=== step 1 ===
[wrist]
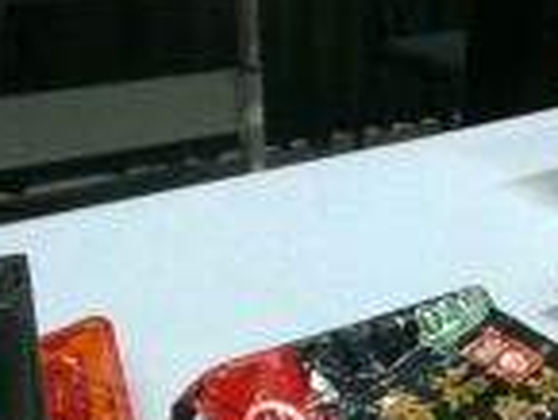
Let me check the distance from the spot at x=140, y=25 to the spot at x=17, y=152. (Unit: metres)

roughly 0.53 meters

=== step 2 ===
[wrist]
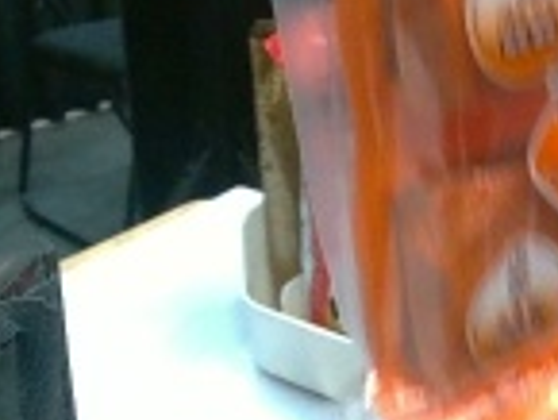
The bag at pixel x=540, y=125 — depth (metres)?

roughly 0.20 meters

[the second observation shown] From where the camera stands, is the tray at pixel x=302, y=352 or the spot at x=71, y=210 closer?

the tray at pixel x=302, y=352

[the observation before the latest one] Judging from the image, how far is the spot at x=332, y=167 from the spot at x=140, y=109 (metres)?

roughly 1.38 meters

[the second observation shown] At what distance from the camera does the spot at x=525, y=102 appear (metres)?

roughly 0.19 meters

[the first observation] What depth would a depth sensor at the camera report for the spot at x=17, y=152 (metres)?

roughly 1.84 meters

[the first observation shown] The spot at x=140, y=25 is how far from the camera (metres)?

roughly 2.18 meters

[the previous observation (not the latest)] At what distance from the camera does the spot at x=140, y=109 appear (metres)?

roughly 1.94 meters

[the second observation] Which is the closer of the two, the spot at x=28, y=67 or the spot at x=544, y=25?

the spot at x=544, y=25

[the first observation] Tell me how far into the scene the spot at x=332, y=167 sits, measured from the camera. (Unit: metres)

roughly 0.62 meters

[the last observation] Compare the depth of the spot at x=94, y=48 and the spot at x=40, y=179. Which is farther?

the spot at x=40, y=179

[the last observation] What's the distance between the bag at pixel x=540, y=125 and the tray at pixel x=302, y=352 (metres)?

roughly 0.26 meters

